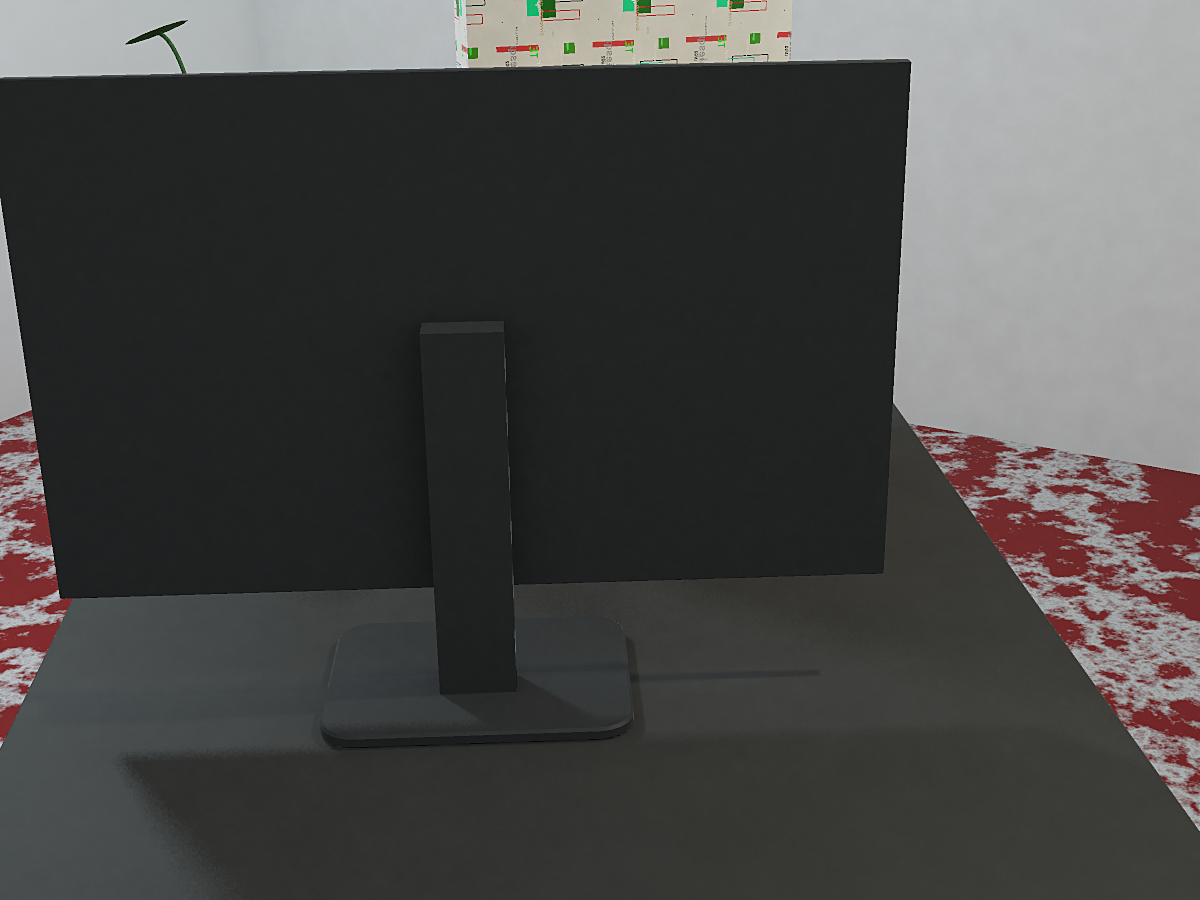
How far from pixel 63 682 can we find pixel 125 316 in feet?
0.994

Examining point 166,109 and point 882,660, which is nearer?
point 166,109

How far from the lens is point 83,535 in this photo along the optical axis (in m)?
1.158

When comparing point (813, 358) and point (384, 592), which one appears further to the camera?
point (384, 592)

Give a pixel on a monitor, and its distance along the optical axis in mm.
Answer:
(460, 351), 1092 mm

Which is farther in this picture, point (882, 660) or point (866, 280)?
point (882, 660)

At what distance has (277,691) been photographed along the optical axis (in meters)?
1.213

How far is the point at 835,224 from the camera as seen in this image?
3.604 feet

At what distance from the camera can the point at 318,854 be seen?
102.5 centimetres

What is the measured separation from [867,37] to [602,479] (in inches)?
121.97

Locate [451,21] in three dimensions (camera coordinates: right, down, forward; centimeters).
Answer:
(-41.3, -119.3, 460.8)

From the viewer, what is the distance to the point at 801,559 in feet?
3.898

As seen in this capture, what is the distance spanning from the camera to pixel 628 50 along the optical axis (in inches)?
56.50

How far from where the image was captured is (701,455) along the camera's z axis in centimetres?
115.5

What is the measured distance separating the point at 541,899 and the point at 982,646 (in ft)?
1.464

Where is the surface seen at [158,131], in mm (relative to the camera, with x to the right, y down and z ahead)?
(-282, -203, 1058)

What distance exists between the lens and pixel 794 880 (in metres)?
0.994

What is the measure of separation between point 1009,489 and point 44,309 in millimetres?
3086
